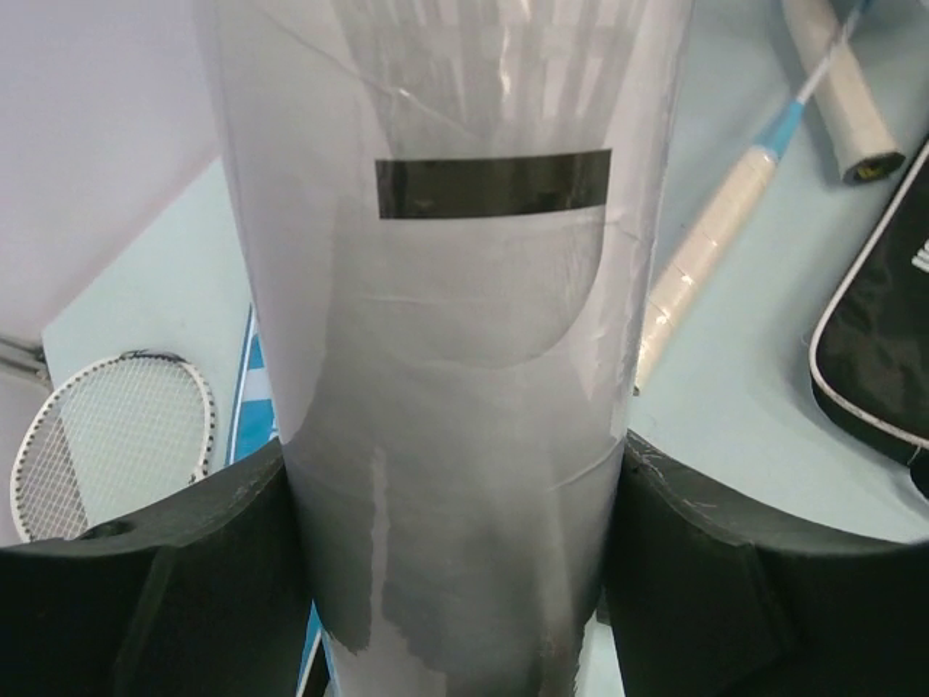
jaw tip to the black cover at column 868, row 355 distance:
24 cm
